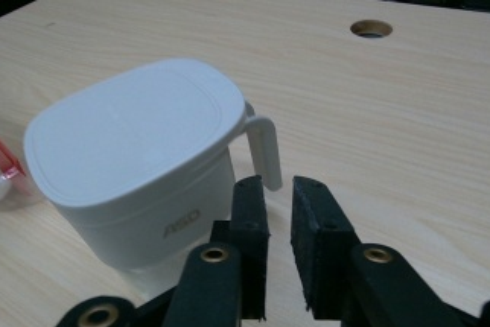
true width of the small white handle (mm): 16
